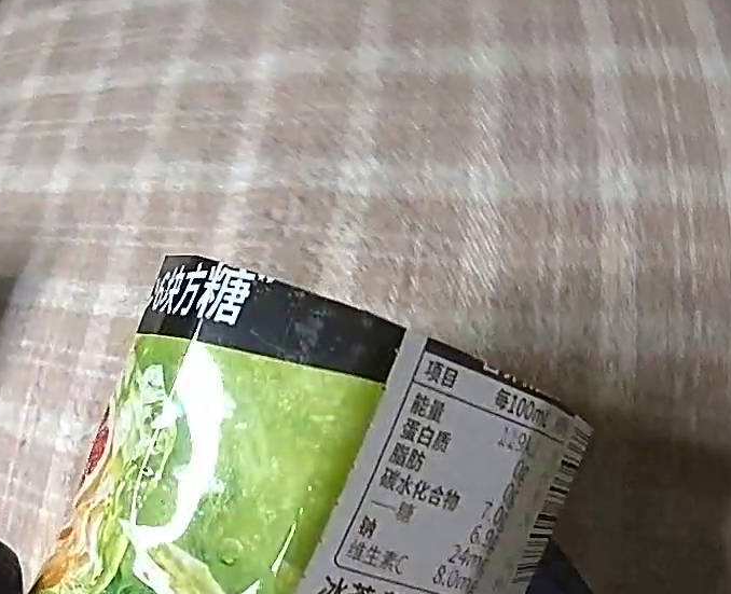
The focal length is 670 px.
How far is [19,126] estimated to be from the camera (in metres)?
0.250

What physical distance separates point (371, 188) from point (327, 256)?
2.6cm

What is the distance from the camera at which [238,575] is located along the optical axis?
2.81 inches

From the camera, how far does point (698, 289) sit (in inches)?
6.54

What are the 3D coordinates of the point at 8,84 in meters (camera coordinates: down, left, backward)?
(-0.103, 0.161, -0.265)

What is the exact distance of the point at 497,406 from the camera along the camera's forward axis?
8.0 cm

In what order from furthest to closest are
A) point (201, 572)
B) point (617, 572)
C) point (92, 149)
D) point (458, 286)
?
point (92, 149) → point (458, 286) → point (617, 572) → point (201, 572)

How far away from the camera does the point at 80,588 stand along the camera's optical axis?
7.7 cm

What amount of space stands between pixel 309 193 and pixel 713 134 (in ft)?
0.423

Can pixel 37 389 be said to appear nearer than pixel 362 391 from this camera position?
No

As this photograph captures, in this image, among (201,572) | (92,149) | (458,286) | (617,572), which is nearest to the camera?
(201,572)

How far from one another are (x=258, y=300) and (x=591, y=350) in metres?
0.114

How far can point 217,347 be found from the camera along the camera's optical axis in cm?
7.8

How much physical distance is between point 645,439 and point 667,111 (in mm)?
103

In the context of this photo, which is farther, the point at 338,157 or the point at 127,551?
the point at 338,157

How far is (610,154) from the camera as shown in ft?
0.613

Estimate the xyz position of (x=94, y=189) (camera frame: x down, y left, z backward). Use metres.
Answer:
(-0.041, 0.097, -0.225)

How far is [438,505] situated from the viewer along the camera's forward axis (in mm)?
76

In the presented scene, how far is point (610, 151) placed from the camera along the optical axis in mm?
187

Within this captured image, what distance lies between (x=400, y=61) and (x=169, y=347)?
163 mm

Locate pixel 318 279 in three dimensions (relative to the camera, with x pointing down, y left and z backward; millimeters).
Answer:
(-5, 13, -188)

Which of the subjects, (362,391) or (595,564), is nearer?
(362,391)

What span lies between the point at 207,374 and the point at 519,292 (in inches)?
4.54
